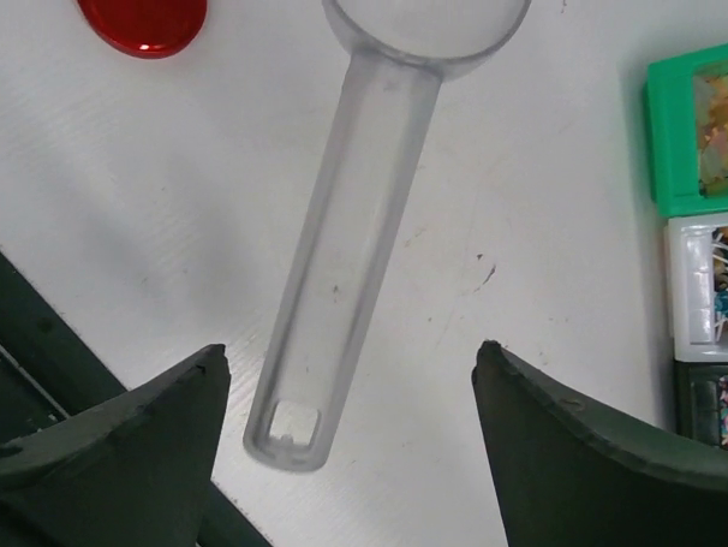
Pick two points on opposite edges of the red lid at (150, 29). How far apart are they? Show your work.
Physical span ≈ 5.2 cm
Edges: (94, 29), (198, 29)
Span in pixels = 198 - 94 = 104 px
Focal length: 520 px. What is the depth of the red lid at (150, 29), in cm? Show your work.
Depth = focal length · physical span / span in pixels = 520 · 5.2 / 104 = 26.0 cm
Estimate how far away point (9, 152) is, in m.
0.26
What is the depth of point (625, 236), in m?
0.43
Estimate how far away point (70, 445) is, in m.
0.08
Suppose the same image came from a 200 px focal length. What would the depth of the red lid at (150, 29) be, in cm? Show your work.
Depth = focal length · physical span / span in pixels = 200 · 5.2 / 104 = 10.0 cm
